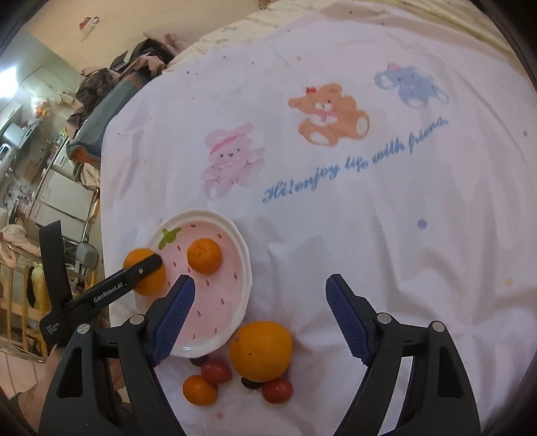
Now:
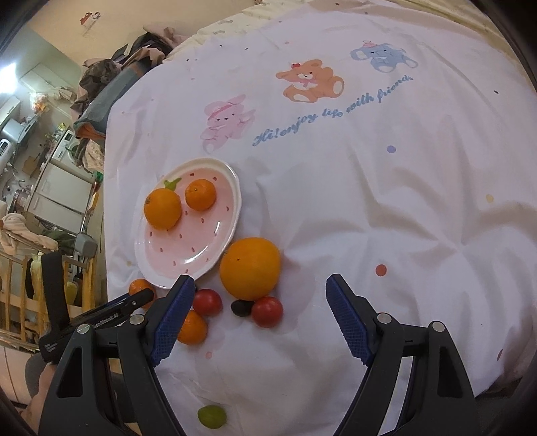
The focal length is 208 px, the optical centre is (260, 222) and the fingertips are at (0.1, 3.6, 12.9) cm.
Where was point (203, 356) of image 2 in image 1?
[213, 415]
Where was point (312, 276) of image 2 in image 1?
[323, 363]
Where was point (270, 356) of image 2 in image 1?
[278, 424]
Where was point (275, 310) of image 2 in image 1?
[285, 392]
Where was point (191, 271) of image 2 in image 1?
[198, 338]
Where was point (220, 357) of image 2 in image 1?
[230, 420]
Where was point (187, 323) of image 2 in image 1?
[197, 387]
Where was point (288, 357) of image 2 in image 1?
[296, 426]
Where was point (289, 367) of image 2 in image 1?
[297, 434]
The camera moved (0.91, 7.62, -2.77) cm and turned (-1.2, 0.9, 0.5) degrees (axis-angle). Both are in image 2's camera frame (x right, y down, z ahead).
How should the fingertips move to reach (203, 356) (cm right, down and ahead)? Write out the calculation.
In image 1: (213, 415)
Lens distortion: too large to triangulate
Depth by eye ≈ 19.2 cm
Right of the camera ≈ -6.4 cm
Down from the camera ≈ 15.1 cm
From the fingertips = (right, down, depth) - fingertips = (-6.4, 15.1, 19.2) - (0.1, 3.6, 12.9) = (-6.5, 11.5, 6.3) cm
Between the fingers? no
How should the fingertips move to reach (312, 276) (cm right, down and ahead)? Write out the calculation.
In image 1: (323, 363)
Lens distortion: too large to triangulate
Depth by eye ≈ 18.5 cm
Right of the camera ≈ 4.9 cm
Down from the camera ≈ 5.0 cm
From the fingertips = (right, down, depth) - fingertips = (4.9, 5.0, 18.5) - (0.1, 3.6, 12.9) = (4.8, 1.4, 5.6) cm
Between the fingers? no
